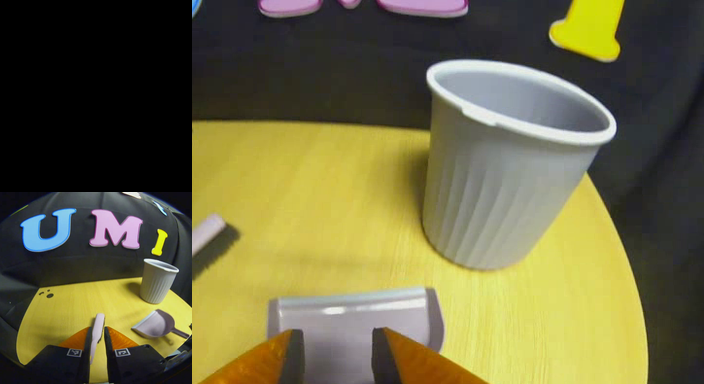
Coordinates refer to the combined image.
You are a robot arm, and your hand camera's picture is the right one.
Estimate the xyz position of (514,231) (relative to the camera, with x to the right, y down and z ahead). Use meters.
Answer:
(0.088, 0.055, 0.391)

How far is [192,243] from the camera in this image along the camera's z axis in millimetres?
312

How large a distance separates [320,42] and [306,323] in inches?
22.14

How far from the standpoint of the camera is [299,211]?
0.488 metres

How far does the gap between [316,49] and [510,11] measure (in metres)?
0.387

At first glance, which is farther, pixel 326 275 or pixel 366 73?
pixel 366 73

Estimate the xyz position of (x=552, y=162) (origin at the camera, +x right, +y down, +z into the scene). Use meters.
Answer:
(0.108, -0.032, 0.302)

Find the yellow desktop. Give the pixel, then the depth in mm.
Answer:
[312,204], 507 mm

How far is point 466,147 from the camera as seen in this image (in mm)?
322

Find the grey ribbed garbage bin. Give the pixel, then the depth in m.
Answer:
(506,165), 0.313 m

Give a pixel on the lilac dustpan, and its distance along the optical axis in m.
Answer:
(351,335), 0.327 m

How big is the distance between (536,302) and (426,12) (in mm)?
558

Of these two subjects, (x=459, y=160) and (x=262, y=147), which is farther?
(x=262, y=147)

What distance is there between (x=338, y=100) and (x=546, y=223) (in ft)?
1.743

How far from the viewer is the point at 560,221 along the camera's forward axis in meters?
0.583

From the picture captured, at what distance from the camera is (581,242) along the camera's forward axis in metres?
0.546

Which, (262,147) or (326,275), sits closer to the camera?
(326,275)

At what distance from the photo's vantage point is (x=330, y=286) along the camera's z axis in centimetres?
38.8

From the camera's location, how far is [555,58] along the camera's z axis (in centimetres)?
55.4

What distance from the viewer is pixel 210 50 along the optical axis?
46.1 cm
